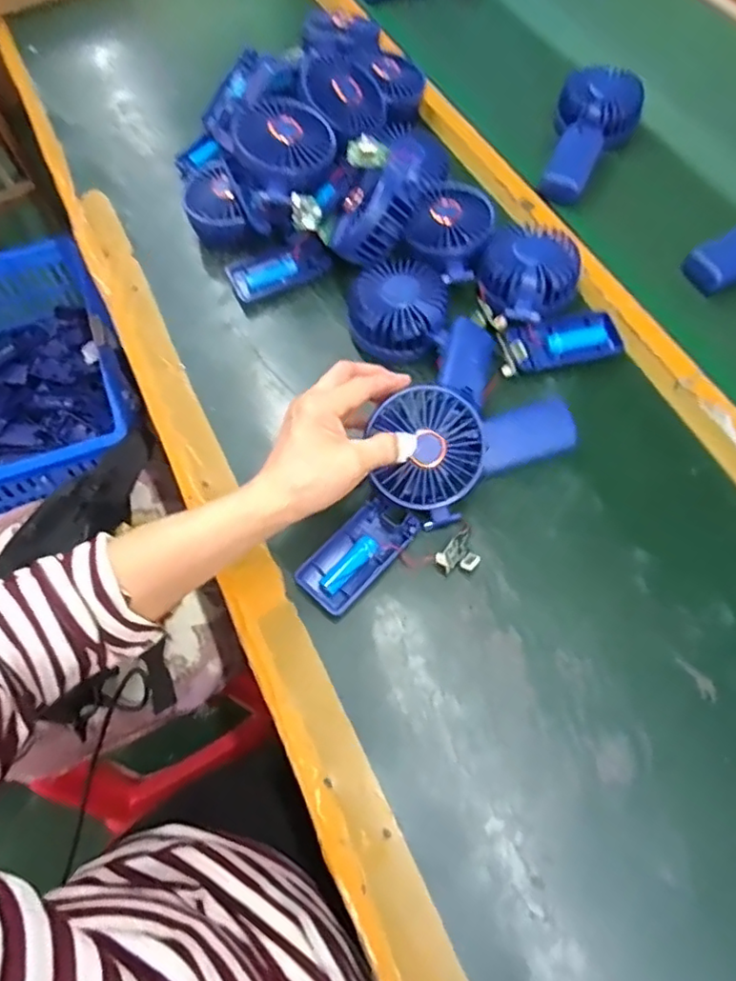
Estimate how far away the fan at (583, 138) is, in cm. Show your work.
Edges: (603, 65), (571, 205)
Physical size ≈ 15.0 cm
Apparent size = sqrt((603 - 571)^2 + (205 - 65)^2) = 144 px
Focal length ≈ 610 px
Depth = focal length * physical size / apparent size = 610 * 15.0 / 144 = 63.5 cm
